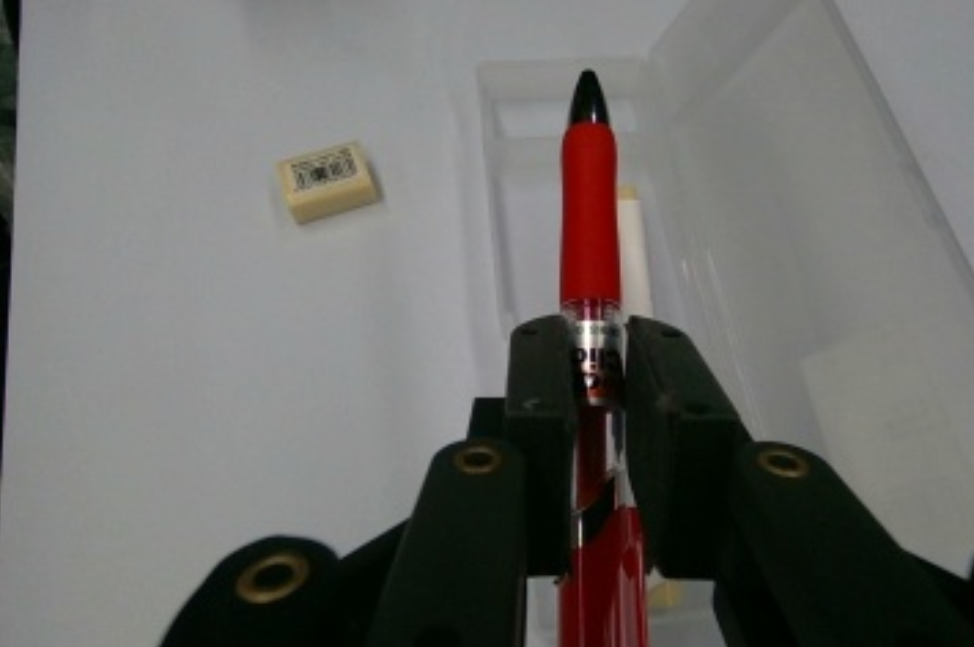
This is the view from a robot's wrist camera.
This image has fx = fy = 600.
depth from camera for the small cream eraser at pixel (327, 179)
The small cream eraser at pixel (327, 179) sits about 22cm away.
Determine the physical width of the small cream eraser at pixel (327, 179).
It's about 3cm across.
In this picture, how far from the camera is the red pen at pixel (602, 588)?
Approximately 8cm.
